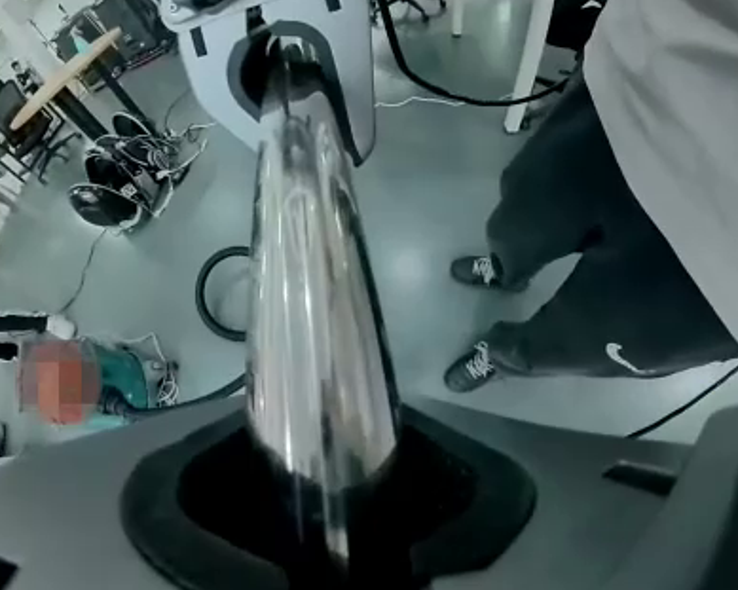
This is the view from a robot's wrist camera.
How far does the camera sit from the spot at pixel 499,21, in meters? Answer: 1.567 meters
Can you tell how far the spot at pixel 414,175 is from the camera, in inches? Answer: 45.2 inches
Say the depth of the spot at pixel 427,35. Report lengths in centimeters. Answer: 155.6 centimeters
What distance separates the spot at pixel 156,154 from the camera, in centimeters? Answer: 119.1 centimeters
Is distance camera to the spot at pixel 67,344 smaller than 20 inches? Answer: No
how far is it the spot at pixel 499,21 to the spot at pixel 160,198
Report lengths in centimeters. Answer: 274.4 centimeters
